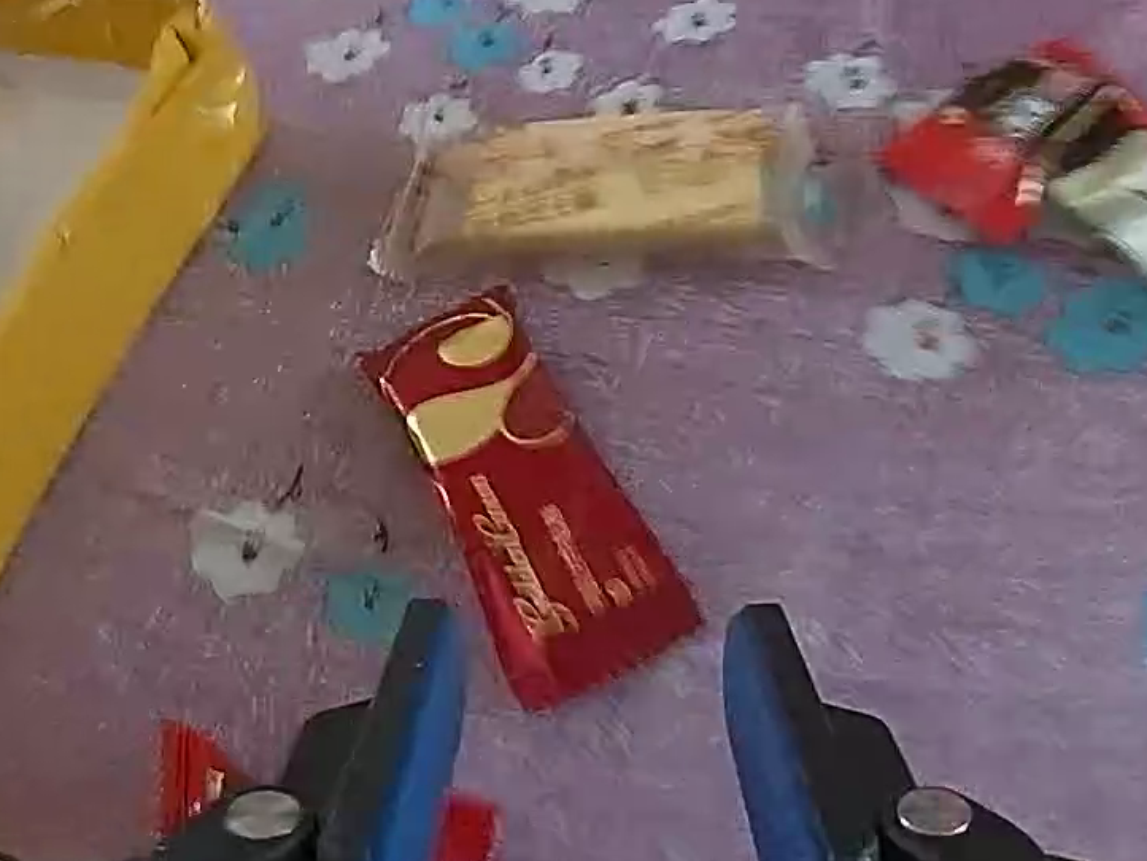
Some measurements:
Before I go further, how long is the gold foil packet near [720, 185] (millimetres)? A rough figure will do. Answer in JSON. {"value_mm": 95}
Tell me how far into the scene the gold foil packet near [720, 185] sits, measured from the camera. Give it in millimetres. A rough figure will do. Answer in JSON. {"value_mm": 196}
